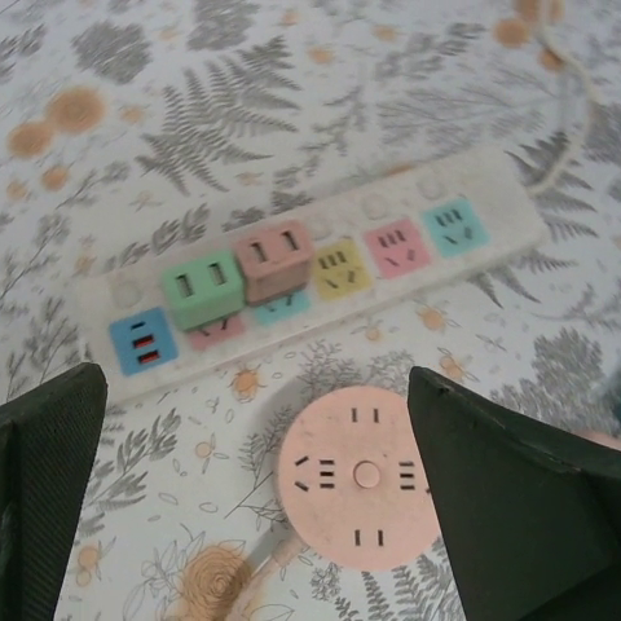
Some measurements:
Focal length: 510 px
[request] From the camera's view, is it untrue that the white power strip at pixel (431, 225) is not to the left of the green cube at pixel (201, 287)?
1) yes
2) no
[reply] 2
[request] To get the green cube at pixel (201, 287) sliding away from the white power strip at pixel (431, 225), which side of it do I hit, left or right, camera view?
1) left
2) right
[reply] 2
